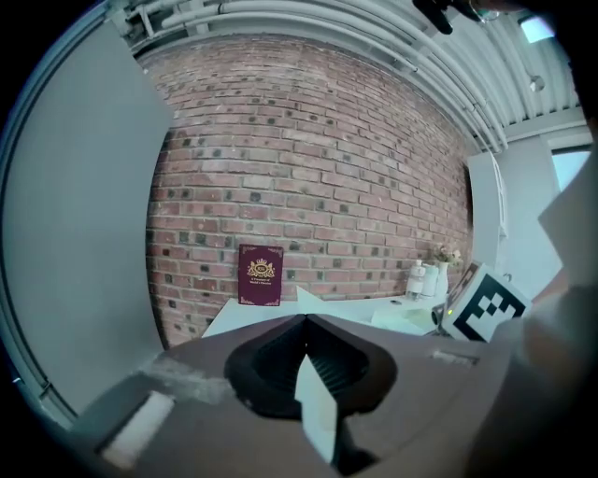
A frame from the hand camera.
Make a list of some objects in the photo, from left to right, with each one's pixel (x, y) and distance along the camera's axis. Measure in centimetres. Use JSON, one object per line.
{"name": "maroon book", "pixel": [260, 267], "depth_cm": 47.4}
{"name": "white bottle", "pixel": [416, 280], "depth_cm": 56.6}
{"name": "white bottle", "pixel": [429, 289], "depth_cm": 56.2}

